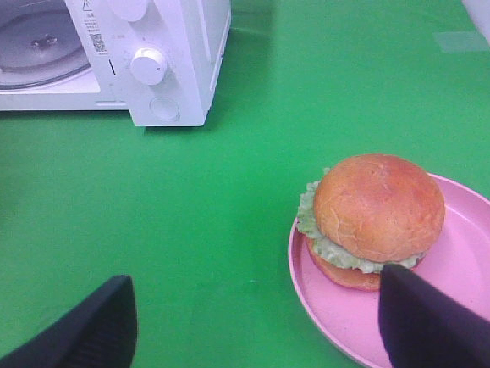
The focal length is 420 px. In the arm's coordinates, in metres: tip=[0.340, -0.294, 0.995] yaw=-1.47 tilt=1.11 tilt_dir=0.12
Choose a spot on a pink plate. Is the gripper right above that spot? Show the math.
Pink plate: pixel (478, 264)
Where the gripper would land: below the picture
Gap right in the picture ≈ 0.207 m
Gap up in the picture ≈ 0.153 m
Picture right, in the arm's axes = (cos(yaw), sin(yaw)) = (cos(-1.47), sin(-1.47)) = (0.101, -0.995)
Picture up, in the arm's axes = (-sin(yaw), cos(yaw)) = (0.995, 0.101)
Move = gap right × picture right + gap up × picture up = 0.207 × (0.101, -0.995) + 0.153 × (0.995, 0.101) = (0.173, -0.191) m
Target = tip + move = (0.340, -0.294) + (0.173, -0.191) = (0.513, -0.485) m
Distance to move = √(0.173² + (-0.191)²) = 0.258 m
Lined up (within 0.02 m)? 0.258 ≥ 0.02, so no
